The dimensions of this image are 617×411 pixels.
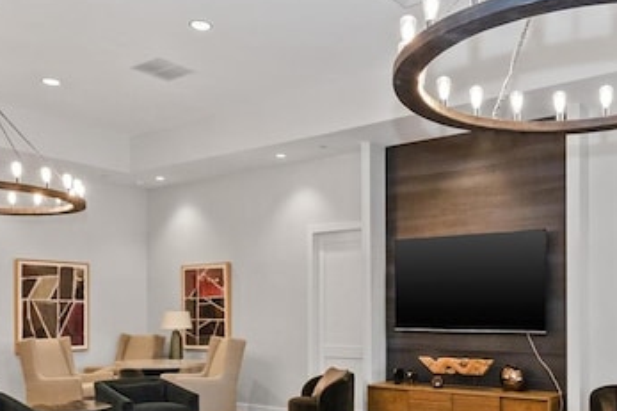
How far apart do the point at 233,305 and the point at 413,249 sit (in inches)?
113

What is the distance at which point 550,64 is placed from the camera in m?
5.20

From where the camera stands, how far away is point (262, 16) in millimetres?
5434

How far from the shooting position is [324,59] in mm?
6276

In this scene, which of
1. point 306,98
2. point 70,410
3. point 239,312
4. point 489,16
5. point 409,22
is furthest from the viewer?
point 239,312

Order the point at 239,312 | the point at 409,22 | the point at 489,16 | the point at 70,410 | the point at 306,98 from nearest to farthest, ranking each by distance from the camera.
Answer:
the point at 489,16 → the point at 409,22 → the point at 70,410 → the point at 306,98 → the point at 239,312

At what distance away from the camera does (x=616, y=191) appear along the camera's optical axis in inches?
225

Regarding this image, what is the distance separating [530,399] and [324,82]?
11.9ft

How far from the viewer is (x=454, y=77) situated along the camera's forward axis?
5827 mm

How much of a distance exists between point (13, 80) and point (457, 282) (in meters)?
4.78

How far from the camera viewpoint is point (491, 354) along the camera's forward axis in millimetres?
6313

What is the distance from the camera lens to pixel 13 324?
8.65m

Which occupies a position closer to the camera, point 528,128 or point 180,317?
point 528,128

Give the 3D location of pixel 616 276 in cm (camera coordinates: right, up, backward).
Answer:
(272, -62, -563)

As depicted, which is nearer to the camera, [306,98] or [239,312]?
[306,98]

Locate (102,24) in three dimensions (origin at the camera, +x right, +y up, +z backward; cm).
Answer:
(-158, 140, -572)

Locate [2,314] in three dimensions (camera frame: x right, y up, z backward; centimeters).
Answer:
(-363, -133, -858)

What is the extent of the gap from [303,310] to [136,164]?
9.64 feet

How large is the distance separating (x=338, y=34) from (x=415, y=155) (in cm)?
192

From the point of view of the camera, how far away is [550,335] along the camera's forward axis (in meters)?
5.93

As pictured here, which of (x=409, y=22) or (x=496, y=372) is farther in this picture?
(x=496, y=372)

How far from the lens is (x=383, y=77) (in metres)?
6.36

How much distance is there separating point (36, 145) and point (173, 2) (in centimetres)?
372
